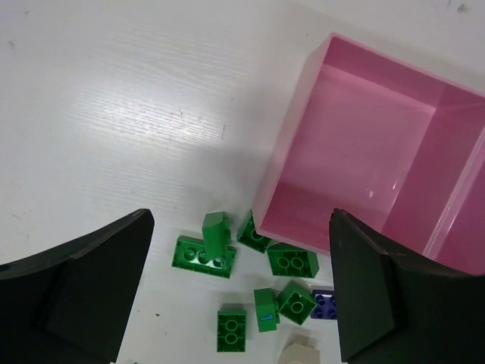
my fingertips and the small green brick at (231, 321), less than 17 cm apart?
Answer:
No
